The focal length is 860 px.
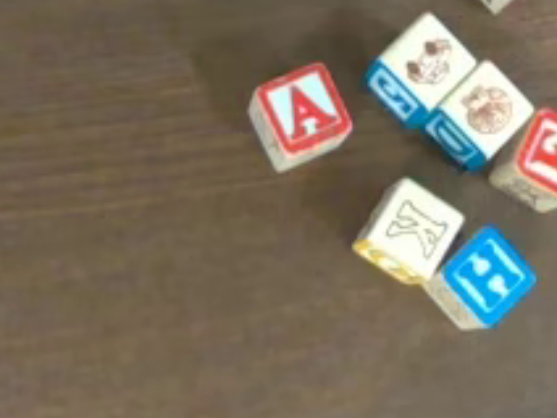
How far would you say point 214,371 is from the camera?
1.144 ft

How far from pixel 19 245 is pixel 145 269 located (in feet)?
0.163

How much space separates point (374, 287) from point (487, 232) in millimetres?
55

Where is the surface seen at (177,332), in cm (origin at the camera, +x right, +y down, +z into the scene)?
(-4.0, 5.1, 35.0)

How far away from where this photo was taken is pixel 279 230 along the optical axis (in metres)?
0.363

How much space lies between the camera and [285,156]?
342 mm

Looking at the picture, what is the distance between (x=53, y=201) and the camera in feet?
1.161

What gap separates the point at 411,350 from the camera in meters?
0.360

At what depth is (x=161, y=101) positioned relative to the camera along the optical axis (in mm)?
367

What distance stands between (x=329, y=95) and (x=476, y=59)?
0.285 feet

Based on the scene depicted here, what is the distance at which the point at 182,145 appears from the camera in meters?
0.364

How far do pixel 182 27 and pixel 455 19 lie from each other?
0.402ft

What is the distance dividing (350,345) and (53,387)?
120 millimetres

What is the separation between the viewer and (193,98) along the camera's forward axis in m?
0.369

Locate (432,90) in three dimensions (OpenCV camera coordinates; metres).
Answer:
(0.063, -0.048, 0.349)

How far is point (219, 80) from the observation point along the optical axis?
371 mm

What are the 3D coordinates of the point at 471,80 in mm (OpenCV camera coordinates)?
(80, -53, 351)

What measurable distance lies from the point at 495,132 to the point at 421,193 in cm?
4.2
